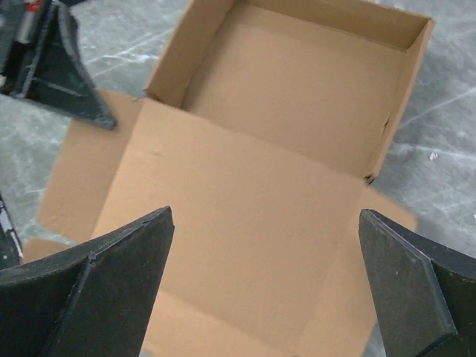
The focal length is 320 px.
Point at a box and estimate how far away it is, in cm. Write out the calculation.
Pixel: (249, 145)
Edges: (57, 160), (371, 188)
Apparent span = sqrt((371 - 57)^2 + (188 - 160)^2) = 315 px
Physical span ≈ 32.5 cm
Distance = focal length * physical span / apparent span = 320 * 32.5 / 315 = 33.0 cm
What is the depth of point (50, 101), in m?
0.31
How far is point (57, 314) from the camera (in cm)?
7.2
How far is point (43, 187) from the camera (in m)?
0.42
